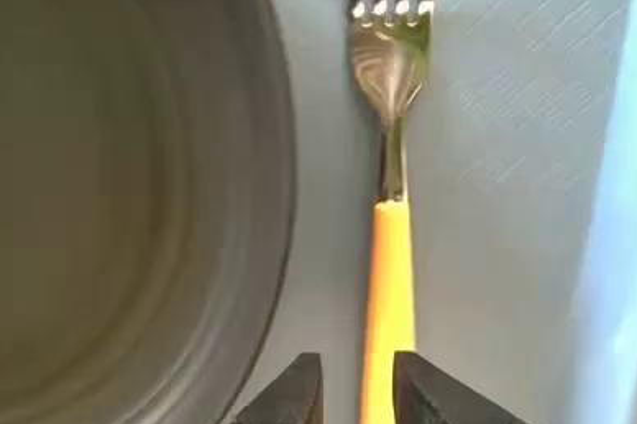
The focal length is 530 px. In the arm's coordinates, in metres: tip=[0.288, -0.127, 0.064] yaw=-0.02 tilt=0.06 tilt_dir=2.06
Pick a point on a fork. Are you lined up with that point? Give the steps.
Fork: pixel (391, 12)
Going straight down, the gripper lands at: (349, 273)
Gap right in the image ≈ 0.009 m
Gap up in the image ≈ 0.079 m
Image right, in the arm's axes = (cos(yaw), sin(yaw)) = (cos(-0.02), sin(-0.02)) = (1.000, -0.020)
Image up, in the arm's axes = (-sin(yaw), cos(yaw)) = (0.020, 1.000)
Move = gap right × image right + gap up × image up = 0.009 × (1.000, -0.020) + 0.079 × (0.020, 1.000) = (0.011, 0.079) m
Target = tip + move = (0.288, -0.127) + (0.011, 0.079) = (0.299, -0.048) m
Length of the move = √(0.011² + 0.079²) = 0.080 m
Lined up (within 0.02 m)? 0.080 ≥ 0.02, so no
